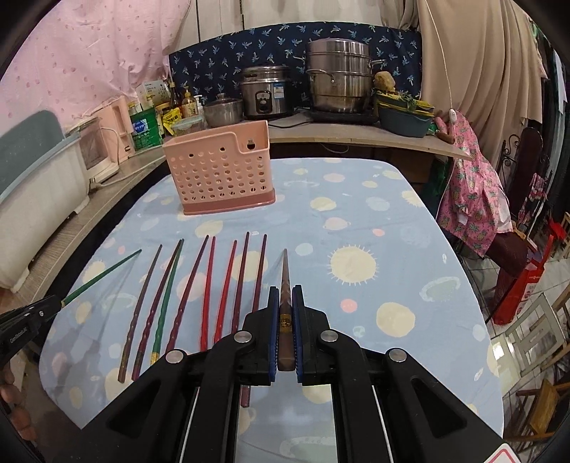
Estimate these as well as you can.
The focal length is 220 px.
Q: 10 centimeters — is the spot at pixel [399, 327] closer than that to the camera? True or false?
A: false
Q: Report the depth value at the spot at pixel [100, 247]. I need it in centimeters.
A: about 35.4 centimeters
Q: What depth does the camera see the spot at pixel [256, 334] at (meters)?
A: about 0.076 meters
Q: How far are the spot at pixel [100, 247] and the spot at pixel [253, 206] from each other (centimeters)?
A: about 35.5 centimeters
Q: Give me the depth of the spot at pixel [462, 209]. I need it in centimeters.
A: about 69.2 centimeters
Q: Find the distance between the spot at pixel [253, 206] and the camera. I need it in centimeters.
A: about 40.2 centimeters
